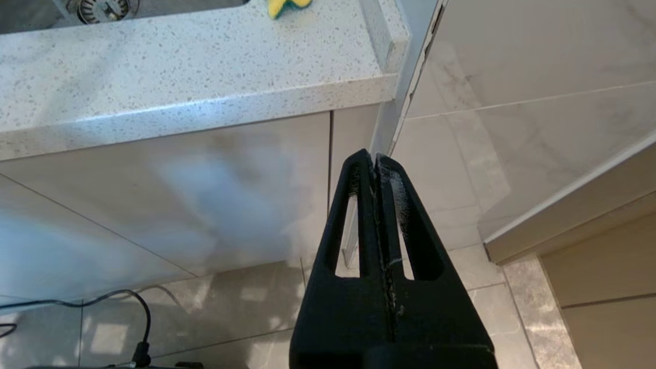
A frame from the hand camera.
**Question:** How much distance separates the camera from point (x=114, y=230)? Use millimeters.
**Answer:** Roughly 585 mm from the viewpoint.

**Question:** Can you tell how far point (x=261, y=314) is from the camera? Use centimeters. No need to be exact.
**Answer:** I'd estimate 101 cm.

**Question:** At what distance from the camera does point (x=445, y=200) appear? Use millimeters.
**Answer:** The camera is 608 mm from point (x=445, y=200).

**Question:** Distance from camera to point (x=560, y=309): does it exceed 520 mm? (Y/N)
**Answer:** Y.

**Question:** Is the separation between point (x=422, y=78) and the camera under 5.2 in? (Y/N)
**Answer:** N.

